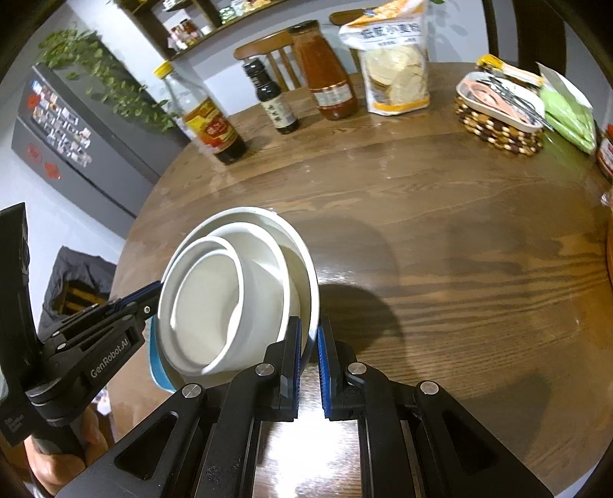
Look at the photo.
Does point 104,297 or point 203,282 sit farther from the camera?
point 104,297
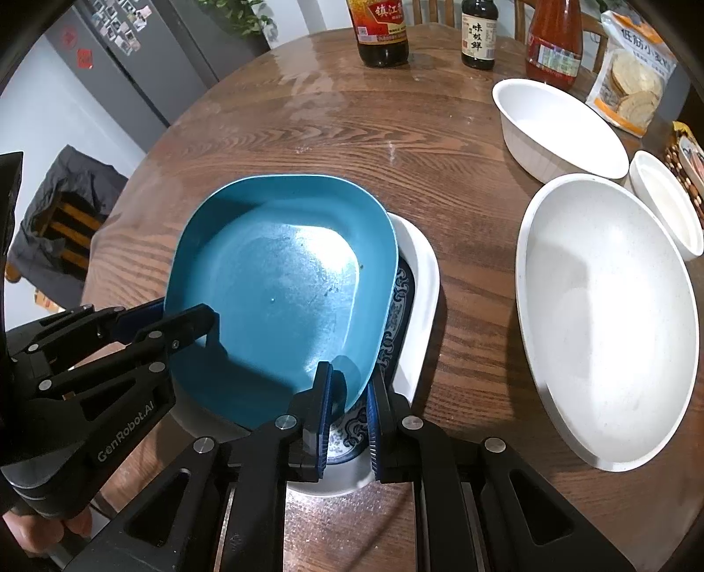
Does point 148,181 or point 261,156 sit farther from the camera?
point 148,181
